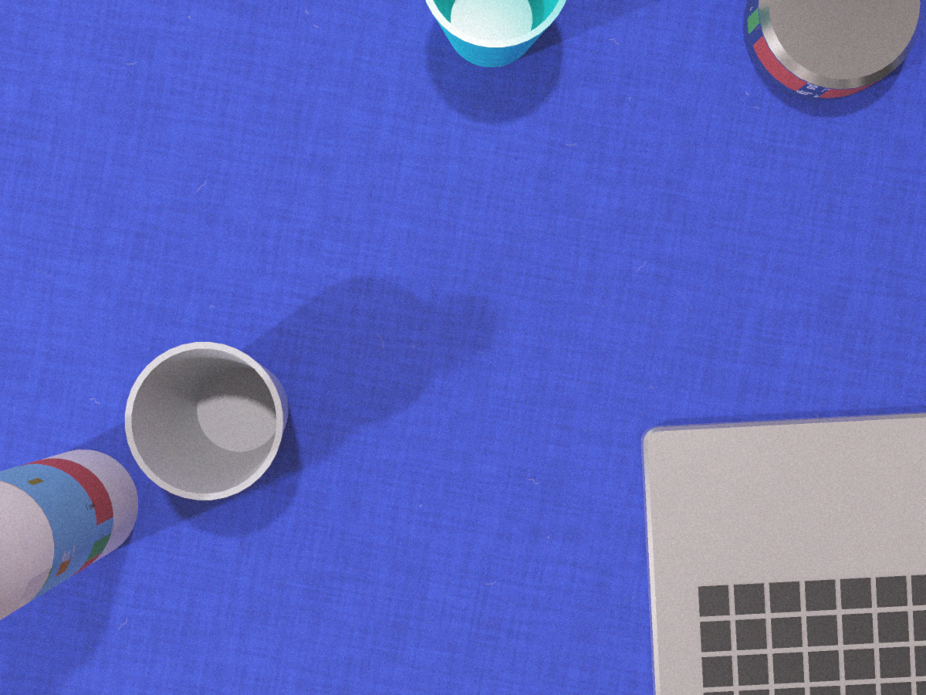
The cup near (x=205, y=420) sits 551 millimetres from the camera.
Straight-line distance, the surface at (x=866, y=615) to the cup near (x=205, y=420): 369 millimetres.
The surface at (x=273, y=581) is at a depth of 557 millimetres.
